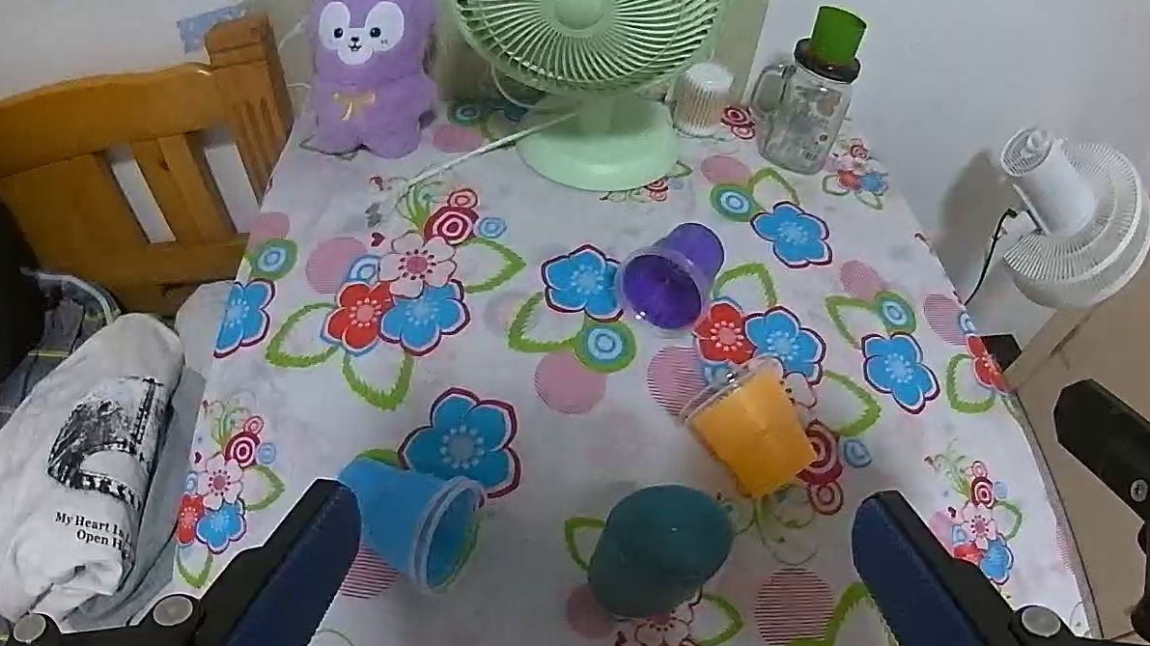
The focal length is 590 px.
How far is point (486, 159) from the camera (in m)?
0.596
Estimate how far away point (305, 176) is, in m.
0.560
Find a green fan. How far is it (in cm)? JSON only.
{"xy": [588, 14], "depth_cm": 38.9}
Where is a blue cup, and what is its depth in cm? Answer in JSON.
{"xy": [414, 526], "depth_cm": 29.8}
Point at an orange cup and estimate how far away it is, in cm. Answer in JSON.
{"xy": [752, 435], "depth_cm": 37.7}
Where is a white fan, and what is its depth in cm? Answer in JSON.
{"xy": [1076, 232], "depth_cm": 67.5}
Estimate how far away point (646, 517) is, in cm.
27.8
